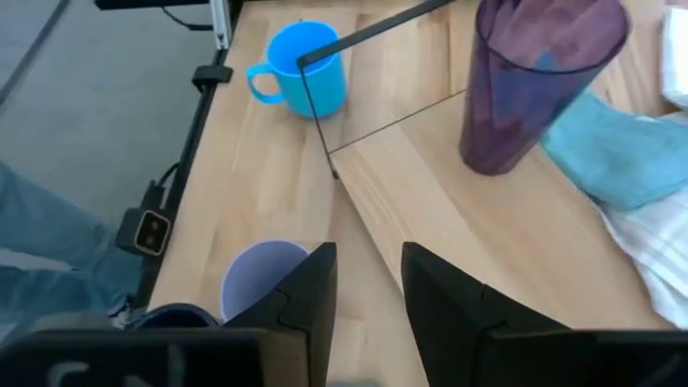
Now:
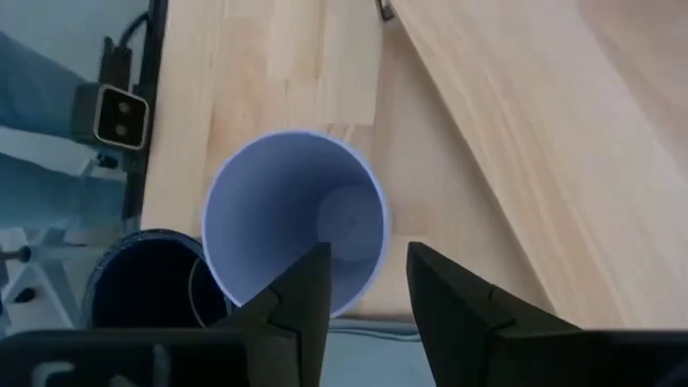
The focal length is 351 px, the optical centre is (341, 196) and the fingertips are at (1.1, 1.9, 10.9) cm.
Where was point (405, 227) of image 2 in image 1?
[347, 313]
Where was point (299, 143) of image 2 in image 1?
[281, 245]
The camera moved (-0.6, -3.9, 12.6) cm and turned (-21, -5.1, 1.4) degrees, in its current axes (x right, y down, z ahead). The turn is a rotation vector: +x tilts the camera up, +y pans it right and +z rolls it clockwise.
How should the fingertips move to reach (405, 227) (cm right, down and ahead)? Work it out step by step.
Same point in image 1: (347, 313)
Lens distortion: small
Without the rotation = (347, 313) rotated by (21, 5.1, -1.4) degrees = (379, 180)
Parallax in y = 180 − 227 = -47 px
Pixels from centre = 180 − 196 = -16 px
Depth = (focal length × move down − pixels from centre × move ahead) ÷ parallax = (351 × (-3.9) − (-16) × 12.6) ÷ (-47) = (-1368.9 − (-201.6)) ÷ (-47) = -1167.3 ÷ (-47) = 24.8 cm
Right of the camera = (x − centre x) × depth ÷ focal length = (405 − 341) × 24.8 ÷ 351 = 4.5 cm
Down from the camera = (y − centre y) × depth ÷ focal length = (227 − 196) × 24.8 ÷ 351 = 2.2 cm
Offset = (right, down, depth) − fingertips = (4.5, 2.2, 24.8) − (1.1, 1.9, 10.9) = (3.4, 0.3, 13.9) cm
Between the fingers? no
